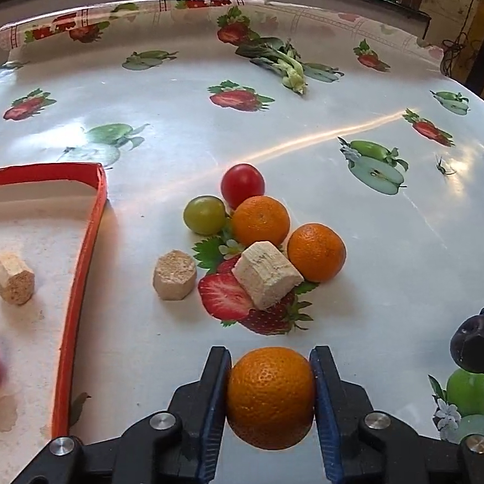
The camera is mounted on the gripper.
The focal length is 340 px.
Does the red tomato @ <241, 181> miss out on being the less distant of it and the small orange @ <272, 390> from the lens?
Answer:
yes
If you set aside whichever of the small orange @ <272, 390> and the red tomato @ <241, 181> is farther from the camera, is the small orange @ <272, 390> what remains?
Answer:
yes
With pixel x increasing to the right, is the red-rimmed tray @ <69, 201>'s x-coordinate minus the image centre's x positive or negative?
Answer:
negative
